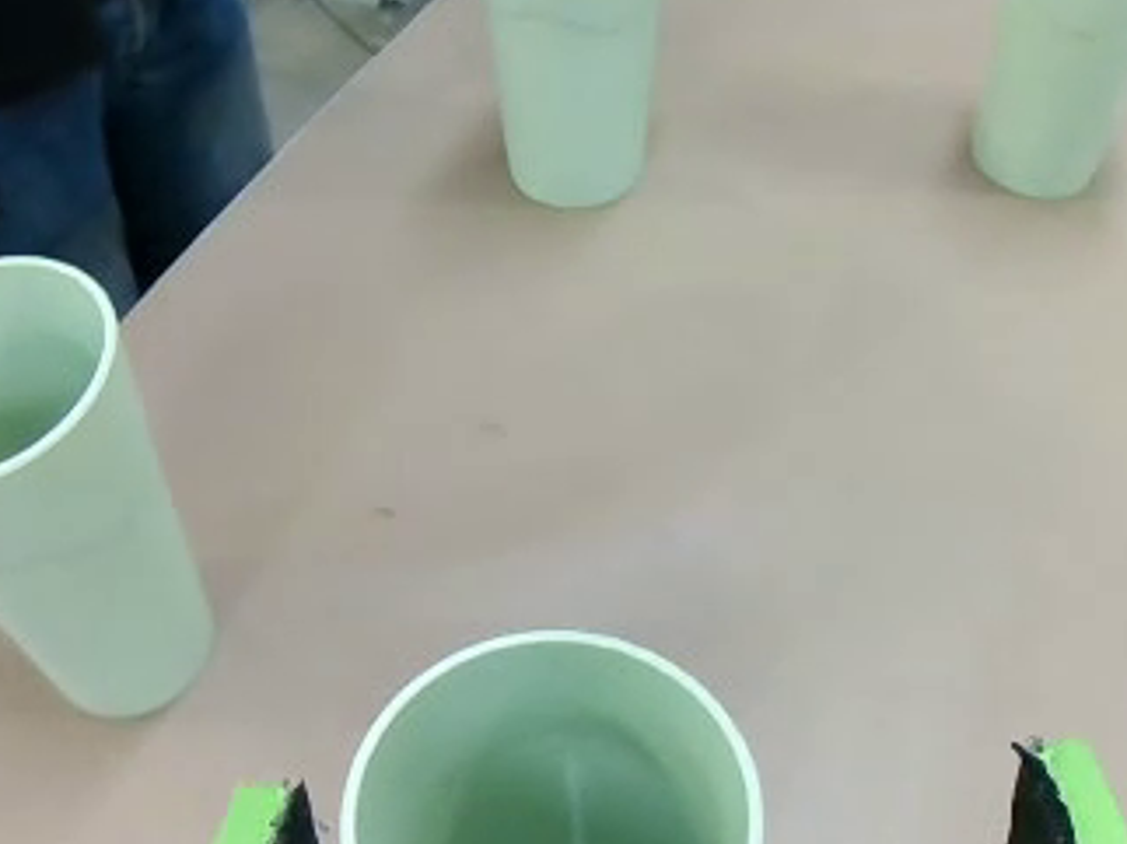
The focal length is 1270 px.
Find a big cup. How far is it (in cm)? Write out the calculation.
Position in the image: (558, 134)
Edge pixels: (491, 22), (659, 22)
Size in the image = 659 - 491 = 168 px
Real size: about 7.3 cm
Depth = focal length * real size / size in the image = 1270 * 7.3 / 168 = 55.2 cm
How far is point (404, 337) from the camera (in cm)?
55.7
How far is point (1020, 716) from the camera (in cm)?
43.6
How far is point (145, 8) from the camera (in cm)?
82.3
